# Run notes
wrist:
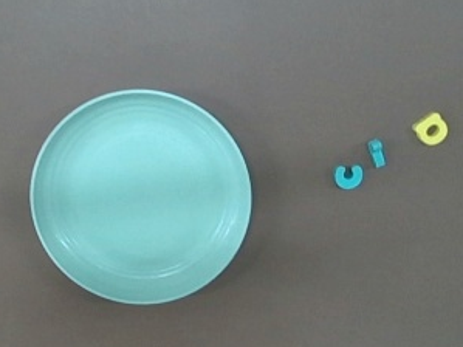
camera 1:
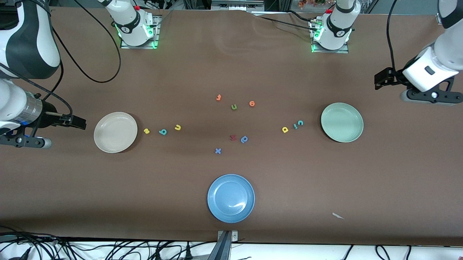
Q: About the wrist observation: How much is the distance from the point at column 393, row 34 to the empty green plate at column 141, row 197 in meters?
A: 0.263 metres.
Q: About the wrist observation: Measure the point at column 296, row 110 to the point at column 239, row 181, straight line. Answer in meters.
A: 0.082 metres.
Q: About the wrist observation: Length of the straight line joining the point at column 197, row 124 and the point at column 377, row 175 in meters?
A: 0.173 metres.
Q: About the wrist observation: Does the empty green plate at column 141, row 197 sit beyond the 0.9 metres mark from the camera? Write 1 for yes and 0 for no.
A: 0
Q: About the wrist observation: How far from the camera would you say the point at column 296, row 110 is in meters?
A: 0.553 metres.
